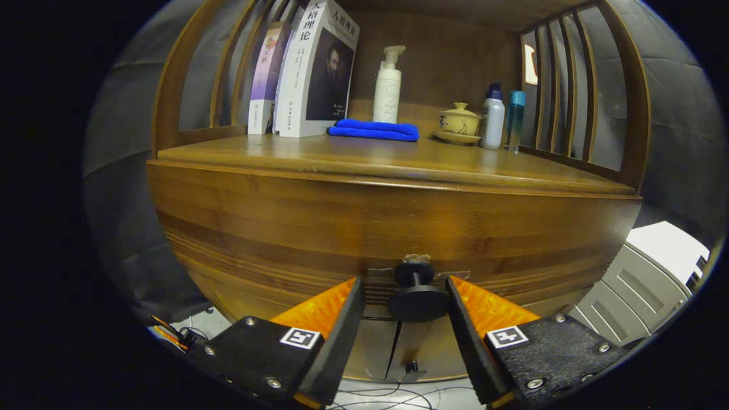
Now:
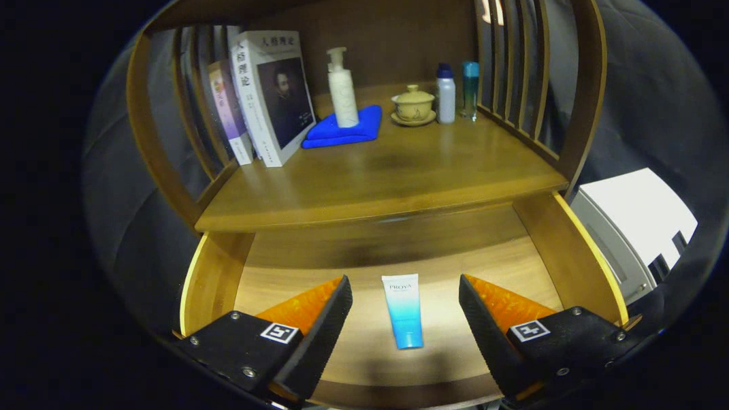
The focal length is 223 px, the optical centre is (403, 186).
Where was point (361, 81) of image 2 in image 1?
[405, 94]
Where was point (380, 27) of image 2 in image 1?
[436, 49]
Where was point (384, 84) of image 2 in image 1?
[426, 105]
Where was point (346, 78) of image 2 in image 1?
[396, 77]
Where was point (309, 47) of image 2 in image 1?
[363, 49]
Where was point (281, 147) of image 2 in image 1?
[307, 118]
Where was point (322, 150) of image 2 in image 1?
[350, 139]
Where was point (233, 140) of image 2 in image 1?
[255, 102]
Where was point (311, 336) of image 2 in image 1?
on the gripper
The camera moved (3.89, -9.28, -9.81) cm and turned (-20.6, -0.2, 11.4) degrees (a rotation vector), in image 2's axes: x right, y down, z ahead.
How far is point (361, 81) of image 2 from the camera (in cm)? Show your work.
In image 1: (405, 94)
Lens distortion: too large to triangulate
Depth by eye ≈ 43.5 cm
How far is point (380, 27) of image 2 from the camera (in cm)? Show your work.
In image 1: (436, 49)
Lens distortion: too large to triangulate
Depth by eye ≈ 35.2 cm
